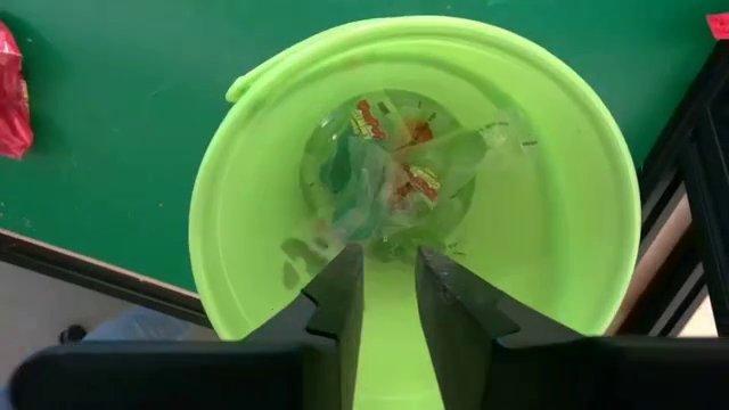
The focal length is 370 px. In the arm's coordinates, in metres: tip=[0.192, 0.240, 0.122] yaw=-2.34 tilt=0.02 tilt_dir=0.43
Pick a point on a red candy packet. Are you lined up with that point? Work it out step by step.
Red candy packet: at (21, 138)
Going straight down, the gripper lands at: (385, 174)
Offset right in the image ≈ -0.208 m
Offset up in the image ≈ 0.016 m
Image right, in the arm's axes = (cos(yaw), sin(yaw)) = (cos(-2.34), sin(-2.34)) = (-0.696, -0.718)
Image up, in the arm's axes = (-sin(yaw), cos(yaw)) = (0.718, -0.696)
Move = offset right * image right + offset up * image up = -0.208 * (-0.696, -0.718) + 0.016 * (0.718, -0.696) = (0.156, 0.138) m
Target = tip + move = (0.192, 0.240) + (0.156, 0.138) = (0.348, 0.378) m
Distance to move = sqrt(0.156^2 + 0.138^2) = 0.208 m
Lined up (within 0.02 m)? 0.208 >= 0.02, so no
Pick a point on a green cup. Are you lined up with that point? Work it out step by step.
Green cup: at (545, 235)
Going straight down, the gripper lands at: (385, 174)
Offset right in the image ≈ 0.068 m
Offset up in the image ≈ -0.015 m
Image right, in the arm's axes = (cos(yaw), sin(yaw)) = (cos(-2.34), sin(-2.34)) = (-0.696, -0.718)
Image up, in the arm's axes = (-sin(yaw), cos(yaw)) = (0.718, -0.696)
Move = offset right * image right + offset up * image up = 0.068 * (-0.696, -0.718) + (-0.015) * (0.718, -0.696) = (-0.058, -0.038) m
Target = tip + move = (0.192, 0.240) + (-0.058, -0.038) = (0.134, 0.202) m
Distance to move = sqrt((-0.058)^2 + (-0.038)^2) = 0.069 m
Lined up (within 0.02 m)? 0.069 >= 0.02, so no
